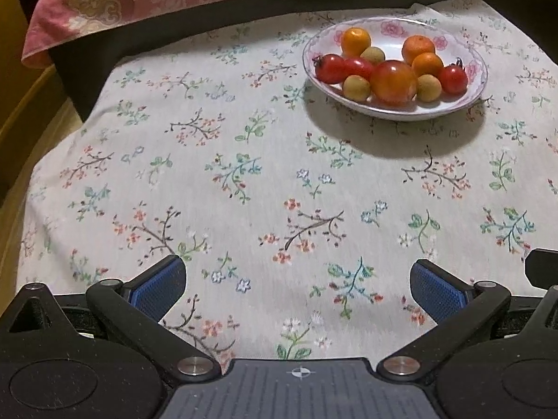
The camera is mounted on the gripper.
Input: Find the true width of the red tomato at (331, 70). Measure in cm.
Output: Looks like 2.8 cm.
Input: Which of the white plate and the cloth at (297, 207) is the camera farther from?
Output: The white plate is deeper.
